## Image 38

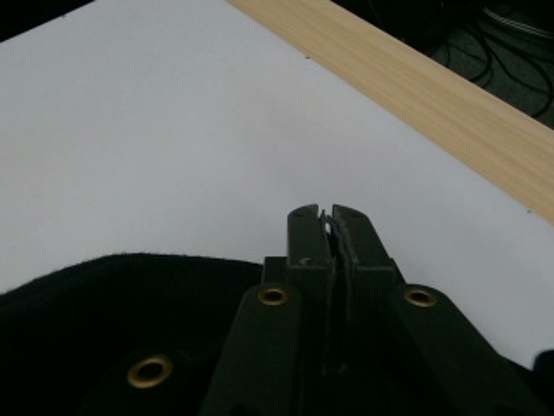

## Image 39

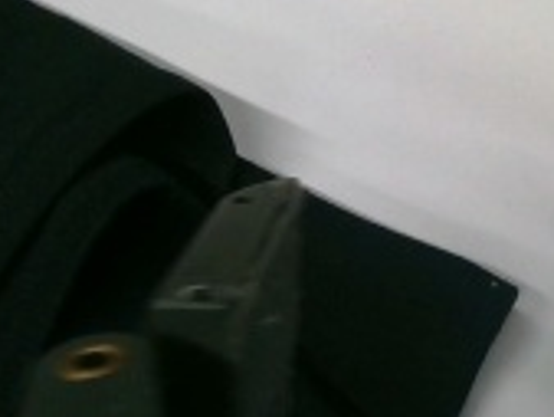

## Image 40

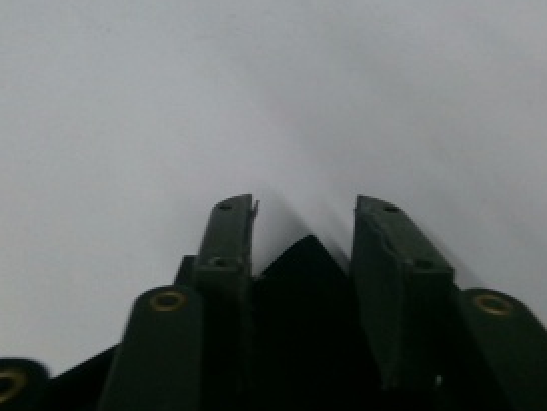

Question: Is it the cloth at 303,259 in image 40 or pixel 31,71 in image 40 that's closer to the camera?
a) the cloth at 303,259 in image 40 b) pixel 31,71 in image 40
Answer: a

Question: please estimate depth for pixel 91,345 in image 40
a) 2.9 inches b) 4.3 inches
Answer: b

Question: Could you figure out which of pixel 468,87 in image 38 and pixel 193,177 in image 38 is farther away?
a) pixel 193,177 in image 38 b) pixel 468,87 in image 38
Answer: b

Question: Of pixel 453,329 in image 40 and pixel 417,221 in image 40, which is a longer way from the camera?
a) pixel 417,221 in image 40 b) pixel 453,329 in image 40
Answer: a

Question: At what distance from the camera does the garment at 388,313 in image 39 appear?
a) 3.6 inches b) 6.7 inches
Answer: b

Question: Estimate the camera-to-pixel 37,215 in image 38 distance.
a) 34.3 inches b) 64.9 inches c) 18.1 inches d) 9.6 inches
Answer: d

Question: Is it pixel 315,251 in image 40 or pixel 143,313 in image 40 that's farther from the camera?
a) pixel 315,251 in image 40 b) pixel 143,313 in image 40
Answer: a

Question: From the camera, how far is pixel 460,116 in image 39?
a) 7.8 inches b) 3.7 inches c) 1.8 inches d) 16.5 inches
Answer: a

